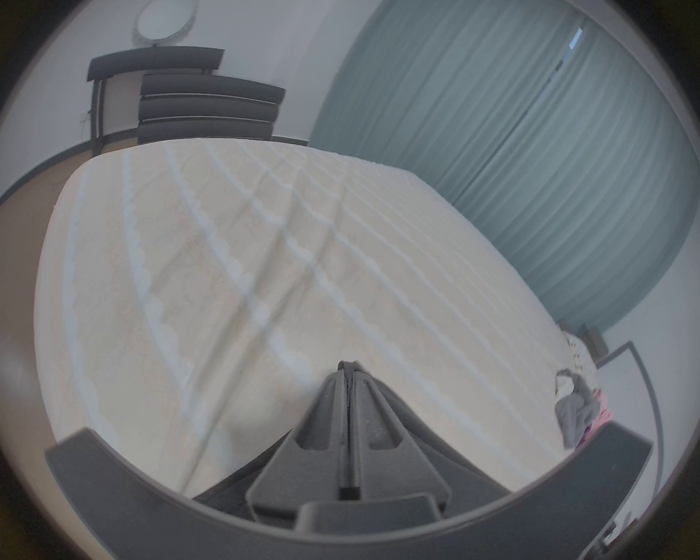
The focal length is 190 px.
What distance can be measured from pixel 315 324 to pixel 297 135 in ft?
7.42

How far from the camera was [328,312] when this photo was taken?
6.97 inches

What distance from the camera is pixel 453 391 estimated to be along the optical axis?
181 mm

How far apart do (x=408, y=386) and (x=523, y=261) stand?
61.06 inches

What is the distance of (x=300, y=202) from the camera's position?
10.75 inches

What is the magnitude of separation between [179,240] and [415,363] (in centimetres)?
26.8

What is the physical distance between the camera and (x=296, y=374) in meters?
0.13

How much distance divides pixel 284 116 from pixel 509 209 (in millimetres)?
2137

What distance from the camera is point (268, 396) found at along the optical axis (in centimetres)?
11.2

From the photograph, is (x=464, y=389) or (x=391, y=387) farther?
(x=464, y=389)

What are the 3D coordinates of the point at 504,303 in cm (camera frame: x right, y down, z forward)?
(42.7, 6.5, 43.0)

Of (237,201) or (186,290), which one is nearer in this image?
(186,290)

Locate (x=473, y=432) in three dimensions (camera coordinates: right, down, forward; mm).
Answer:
(141, 173, 154)

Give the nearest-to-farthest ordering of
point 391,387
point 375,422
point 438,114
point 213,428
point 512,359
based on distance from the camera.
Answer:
point 375,422
point 213,428
point 391,387
point 512,359
point 438,114

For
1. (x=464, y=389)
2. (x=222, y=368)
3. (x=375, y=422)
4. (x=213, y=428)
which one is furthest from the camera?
(x=464, y=389)

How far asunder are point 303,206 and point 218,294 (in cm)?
18.4

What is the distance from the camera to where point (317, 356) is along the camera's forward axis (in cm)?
14.6

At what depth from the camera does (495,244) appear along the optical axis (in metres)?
1.17

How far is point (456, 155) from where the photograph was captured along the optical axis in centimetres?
111.9

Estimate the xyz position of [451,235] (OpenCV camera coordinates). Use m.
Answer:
(0.327, -0.142, 0.552)

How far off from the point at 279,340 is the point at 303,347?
0.067 feet

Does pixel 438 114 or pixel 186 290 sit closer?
pixel 186 290

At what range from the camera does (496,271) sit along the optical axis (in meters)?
0.59
